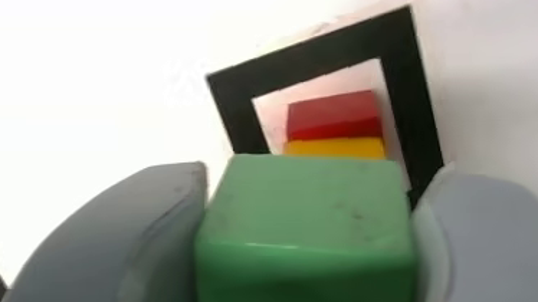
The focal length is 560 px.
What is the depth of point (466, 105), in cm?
26.0
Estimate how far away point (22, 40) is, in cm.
27.7
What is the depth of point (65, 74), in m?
0.283
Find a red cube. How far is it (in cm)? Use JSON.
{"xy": [348, 115], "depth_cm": 24.0}
